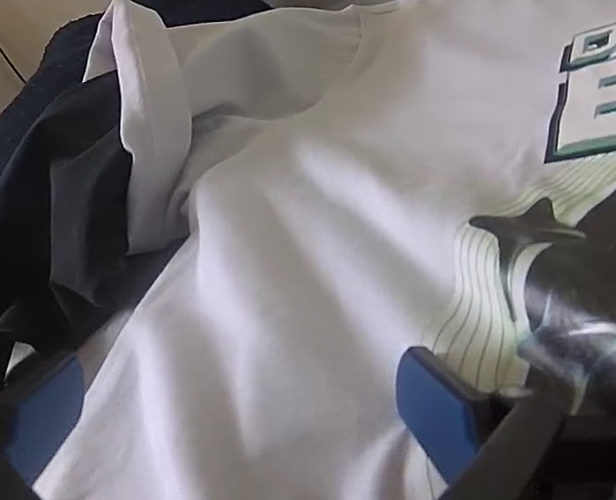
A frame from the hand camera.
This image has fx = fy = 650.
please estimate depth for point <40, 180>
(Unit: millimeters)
312 mm
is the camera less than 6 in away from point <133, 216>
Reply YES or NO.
NO
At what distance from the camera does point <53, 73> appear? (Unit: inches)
16.8 in
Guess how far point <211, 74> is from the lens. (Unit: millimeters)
298 mm
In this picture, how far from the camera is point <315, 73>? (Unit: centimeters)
32.3 cm
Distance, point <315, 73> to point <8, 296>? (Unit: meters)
0.194 m
